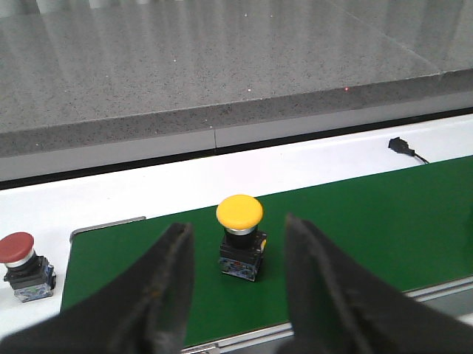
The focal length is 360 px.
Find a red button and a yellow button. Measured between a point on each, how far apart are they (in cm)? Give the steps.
Red button: pixel (17, 245), depth ~ 37.3 cm
Yellow button: pixel (240, 212), depth ~ 29.6 cm
Gap across the image ~ 23.1 cm
Depth gap = 37.3 - 29.6 = 7.7 cm
Total distance = sqrt(gap across the image**2 + depth gap**2) = sqrt(23.1**2 + 7.7**2) = 24.3 cm
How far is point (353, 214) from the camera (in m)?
0.387
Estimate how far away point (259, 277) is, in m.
0.329
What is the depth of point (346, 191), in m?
0.416
